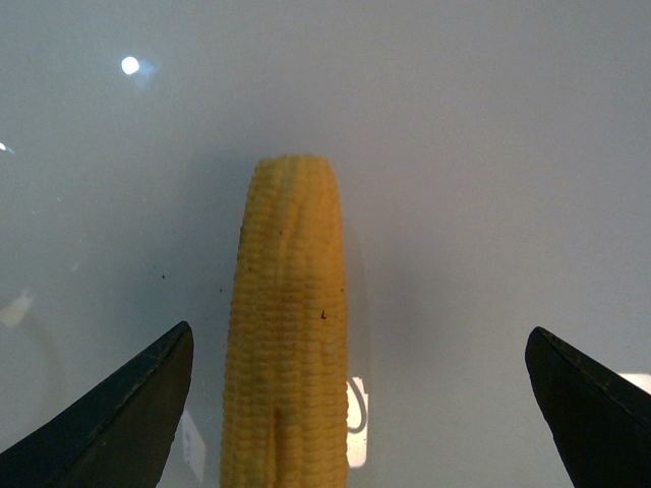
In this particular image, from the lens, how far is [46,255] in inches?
7.80

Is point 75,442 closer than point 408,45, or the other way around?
point 75,442

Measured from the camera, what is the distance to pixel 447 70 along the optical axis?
237 mm

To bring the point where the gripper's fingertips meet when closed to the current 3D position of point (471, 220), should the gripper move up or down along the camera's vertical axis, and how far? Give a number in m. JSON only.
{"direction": "up", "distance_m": 0.038}

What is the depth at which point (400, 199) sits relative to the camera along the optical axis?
0.721ft

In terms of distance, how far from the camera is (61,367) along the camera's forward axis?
0.19 meters

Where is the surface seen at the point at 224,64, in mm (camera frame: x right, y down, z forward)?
(-56, -103, 224)

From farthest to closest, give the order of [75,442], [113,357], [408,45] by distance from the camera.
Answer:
[408,45]
[113,357]
[75,442]

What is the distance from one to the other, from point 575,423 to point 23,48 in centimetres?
28.7

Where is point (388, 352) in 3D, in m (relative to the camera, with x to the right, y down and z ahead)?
(0.032, 0.052, 0.205)

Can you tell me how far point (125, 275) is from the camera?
0.657ft

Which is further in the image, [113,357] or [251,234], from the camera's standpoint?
[113,357]

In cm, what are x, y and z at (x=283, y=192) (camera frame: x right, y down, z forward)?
(-1.7, -2.2, 15.8)

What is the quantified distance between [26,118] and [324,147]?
0.15m

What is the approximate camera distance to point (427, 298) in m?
0.21

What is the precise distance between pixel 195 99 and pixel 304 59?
2.56 inches

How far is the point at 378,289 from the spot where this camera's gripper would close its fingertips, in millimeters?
111

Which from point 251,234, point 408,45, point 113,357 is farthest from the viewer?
point 408,45

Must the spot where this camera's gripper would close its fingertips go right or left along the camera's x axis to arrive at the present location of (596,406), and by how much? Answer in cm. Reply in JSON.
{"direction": "right", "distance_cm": 4.5}

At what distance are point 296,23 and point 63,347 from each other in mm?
211

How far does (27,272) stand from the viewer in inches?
7.70

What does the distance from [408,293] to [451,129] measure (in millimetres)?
98

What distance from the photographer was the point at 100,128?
211 mm

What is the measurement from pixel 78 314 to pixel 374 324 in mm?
145

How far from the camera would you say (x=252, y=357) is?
14.4 cm

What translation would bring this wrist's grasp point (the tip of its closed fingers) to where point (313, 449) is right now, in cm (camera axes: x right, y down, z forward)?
(-1.2, 4.7, 3.8)
